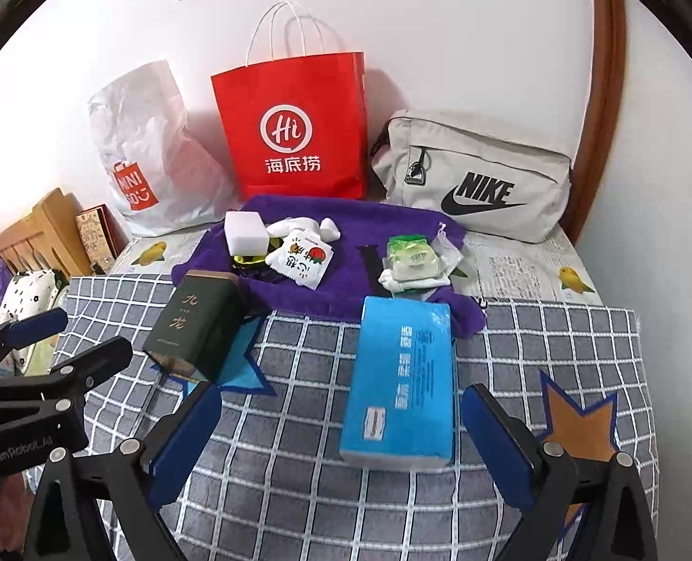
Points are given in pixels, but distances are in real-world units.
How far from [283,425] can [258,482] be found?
0.208 feet

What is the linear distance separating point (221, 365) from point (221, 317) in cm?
5.6

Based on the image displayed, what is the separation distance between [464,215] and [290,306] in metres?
0.30

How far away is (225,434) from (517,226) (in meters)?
0.51

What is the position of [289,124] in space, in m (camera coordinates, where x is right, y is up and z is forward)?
(-0.087, 0.246, 0.410)

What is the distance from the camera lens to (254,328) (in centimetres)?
34.2

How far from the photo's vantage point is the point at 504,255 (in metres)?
0.42

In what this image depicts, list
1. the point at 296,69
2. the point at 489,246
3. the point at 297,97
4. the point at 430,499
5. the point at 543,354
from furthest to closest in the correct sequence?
the point at 489,246 → the point at 297,97 → the point at 296,69 → the point at 543,354 → the point at 430,499

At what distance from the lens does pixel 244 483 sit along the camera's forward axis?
21.3cm

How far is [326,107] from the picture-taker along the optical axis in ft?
1.27

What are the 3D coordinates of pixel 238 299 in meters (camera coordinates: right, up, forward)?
(-0.126, -0.021, 0.330)

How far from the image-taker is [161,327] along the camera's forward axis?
27.2cm

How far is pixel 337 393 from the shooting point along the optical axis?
28.0 centimetres

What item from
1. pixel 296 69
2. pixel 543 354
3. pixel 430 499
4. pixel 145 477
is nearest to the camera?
pixel 145 477

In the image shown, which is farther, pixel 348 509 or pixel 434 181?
pixel 434 181

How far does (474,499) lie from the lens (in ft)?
0.61

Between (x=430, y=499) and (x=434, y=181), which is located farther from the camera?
(x=434, y=181)

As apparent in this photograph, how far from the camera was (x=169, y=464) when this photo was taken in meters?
0.06

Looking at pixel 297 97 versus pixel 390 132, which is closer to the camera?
pixel 297 97

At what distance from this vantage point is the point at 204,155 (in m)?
0.45

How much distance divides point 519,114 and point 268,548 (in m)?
0.76

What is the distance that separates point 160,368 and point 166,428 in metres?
0.29

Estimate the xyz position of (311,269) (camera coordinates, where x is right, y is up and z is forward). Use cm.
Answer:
(-4.4, 1.4, 37.4)
